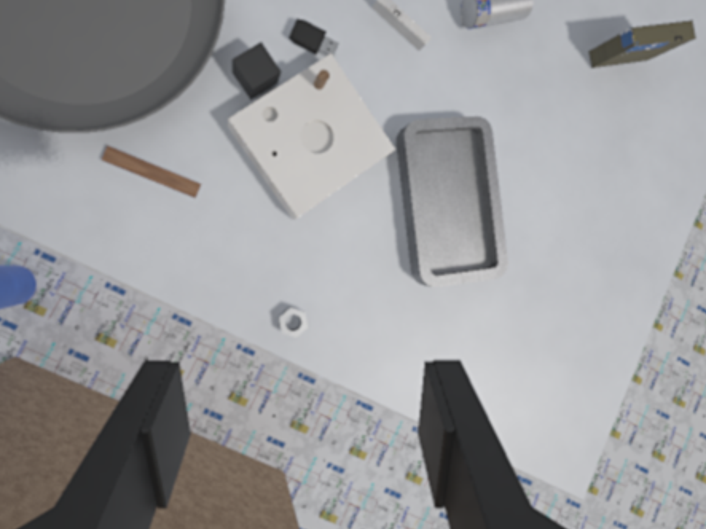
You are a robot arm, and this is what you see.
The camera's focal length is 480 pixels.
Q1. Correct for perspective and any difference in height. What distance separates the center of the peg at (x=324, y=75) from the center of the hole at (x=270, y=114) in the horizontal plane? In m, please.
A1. 0.04

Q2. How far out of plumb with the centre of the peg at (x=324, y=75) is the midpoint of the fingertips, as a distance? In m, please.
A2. 0.16

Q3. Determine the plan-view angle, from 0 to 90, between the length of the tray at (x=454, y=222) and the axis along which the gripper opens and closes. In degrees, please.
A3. 84

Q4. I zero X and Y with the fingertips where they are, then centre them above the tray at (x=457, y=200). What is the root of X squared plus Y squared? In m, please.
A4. 0.17

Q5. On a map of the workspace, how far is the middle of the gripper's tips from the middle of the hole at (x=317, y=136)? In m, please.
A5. 0.13

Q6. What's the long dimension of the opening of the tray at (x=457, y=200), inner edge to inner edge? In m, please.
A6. 0.11

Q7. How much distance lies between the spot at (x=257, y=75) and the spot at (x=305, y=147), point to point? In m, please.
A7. 0.06

